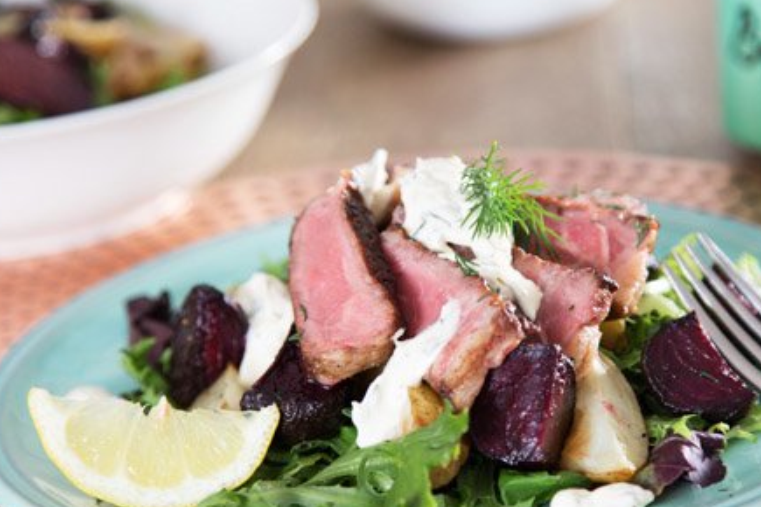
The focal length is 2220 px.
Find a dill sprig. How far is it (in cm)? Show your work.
Pixel: (504, 200)
Edge pixels: (467, 166), (550, 243)
Span in the image = sqrt((550 - 467)^2 + (243 - 166)^2) = 113 px
Physical span: about 3.1 cm
Distance = focal length * physical span / span in the image = 2220 * 3.1 / 113 = 60.9 cm
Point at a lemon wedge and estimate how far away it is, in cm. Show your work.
Pixel: (149, 448)
Edge pixels: (39, 437), (263, 458)
Span in the image = sqrt((263 - 39)^2 + (458 - 437)^2) = 225 px
Physical span: about 6.1 cm
Distance = focal length * physical span / span in the image = 2220 * 6.1 / 225 = 60.2 cm
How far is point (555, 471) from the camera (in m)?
0.586
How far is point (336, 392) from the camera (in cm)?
61.6
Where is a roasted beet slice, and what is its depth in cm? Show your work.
Pixel: (525, 408)
Edge pixels: (504, 464), (550, 345)
Span in the image = sqrt((550 - 504)^2 + (464 - 345)^2) = 128 px
Physical span: about 3.3 cm
Distance = focal length * physical span / span in the image = 2220 * 3.3 / 128 = 57.2 cm
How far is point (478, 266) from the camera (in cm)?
61.4
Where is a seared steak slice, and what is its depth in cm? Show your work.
Pixel: (342, 287)
Edge pixels: (335, 186), (349, 376)
Span in the image = sqrt((349 - 335)^2 + (376 - 186)^2) = 191 px
Physical span: about 5.4 cm
Distance = focal length * physical span / span in the image = 2220 * 5.4 / 191 = 62.8 cm
